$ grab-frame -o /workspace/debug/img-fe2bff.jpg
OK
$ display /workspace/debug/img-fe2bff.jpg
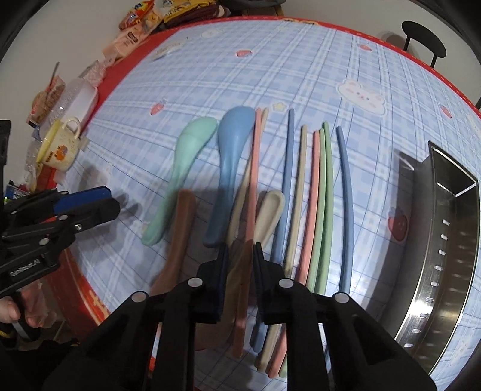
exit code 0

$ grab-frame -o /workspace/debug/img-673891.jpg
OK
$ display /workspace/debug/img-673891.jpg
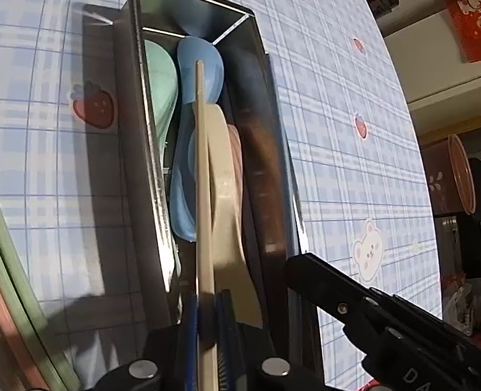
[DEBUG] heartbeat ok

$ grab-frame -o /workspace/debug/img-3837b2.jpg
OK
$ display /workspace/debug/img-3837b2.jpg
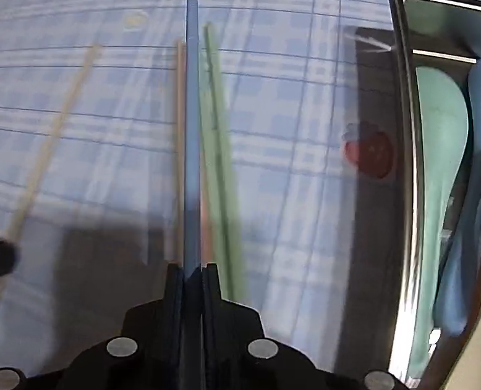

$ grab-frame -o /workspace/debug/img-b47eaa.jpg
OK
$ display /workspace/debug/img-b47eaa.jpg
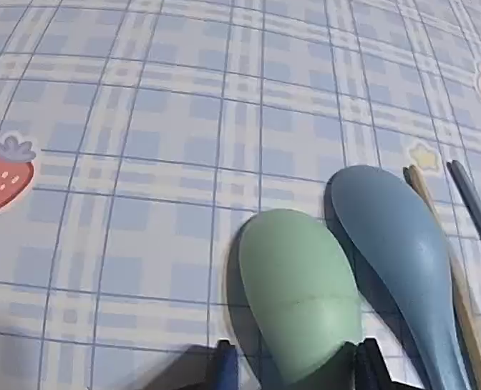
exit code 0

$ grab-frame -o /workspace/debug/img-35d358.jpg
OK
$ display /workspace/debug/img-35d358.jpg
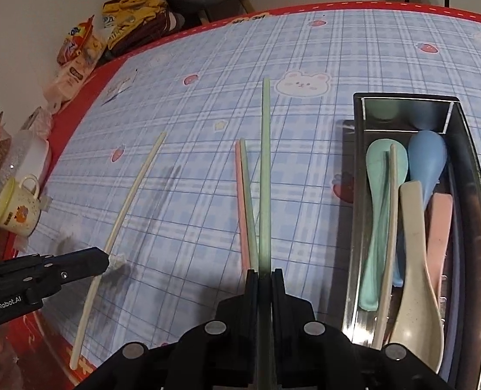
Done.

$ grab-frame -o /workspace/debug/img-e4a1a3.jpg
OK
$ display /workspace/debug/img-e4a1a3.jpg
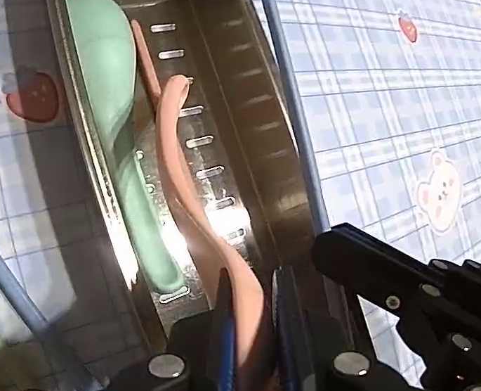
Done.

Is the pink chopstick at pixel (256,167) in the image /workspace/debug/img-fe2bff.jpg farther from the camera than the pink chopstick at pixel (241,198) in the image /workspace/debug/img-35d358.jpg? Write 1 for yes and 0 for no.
0
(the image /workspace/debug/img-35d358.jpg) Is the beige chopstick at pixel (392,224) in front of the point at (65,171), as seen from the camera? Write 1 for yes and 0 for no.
1
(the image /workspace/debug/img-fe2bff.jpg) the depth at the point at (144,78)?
283 mm
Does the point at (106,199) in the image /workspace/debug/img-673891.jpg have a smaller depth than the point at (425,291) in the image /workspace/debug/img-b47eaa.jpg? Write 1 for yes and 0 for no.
0
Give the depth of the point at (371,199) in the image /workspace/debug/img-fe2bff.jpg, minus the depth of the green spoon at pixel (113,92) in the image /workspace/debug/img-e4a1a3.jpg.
-50 mm
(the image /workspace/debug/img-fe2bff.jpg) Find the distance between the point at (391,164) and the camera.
132 mm
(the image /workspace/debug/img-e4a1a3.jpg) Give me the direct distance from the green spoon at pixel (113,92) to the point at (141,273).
82 mm
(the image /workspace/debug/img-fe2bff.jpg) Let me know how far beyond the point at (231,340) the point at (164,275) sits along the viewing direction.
21 mm
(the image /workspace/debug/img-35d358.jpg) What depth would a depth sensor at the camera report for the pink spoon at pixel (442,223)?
143 mm
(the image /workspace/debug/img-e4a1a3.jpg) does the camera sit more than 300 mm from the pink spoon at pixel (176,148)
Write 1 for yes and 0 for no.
0
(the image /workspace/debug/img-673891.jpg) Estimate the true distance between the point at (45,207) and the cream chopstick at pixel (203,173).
77 mm
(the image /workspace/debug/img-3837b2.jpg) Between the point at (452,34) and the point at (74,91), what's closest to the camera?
the point at (452,34)
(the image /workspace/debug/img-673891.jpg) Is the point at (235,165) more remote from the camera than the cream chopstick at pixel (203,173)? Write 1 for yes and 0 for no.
1
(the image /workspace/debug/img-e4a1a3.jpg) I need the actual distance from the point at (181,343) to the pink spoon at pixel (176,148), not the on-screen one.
77 mm
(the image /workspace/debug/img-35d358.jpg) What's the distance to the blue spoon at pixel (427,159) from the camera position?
171 mm
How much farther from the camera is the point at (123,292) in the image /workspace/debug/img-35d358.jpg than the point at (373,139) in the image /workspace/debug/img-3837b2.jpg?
67 mm
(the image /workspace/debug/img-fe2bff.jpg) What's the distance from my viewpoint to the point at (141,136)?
219 mm
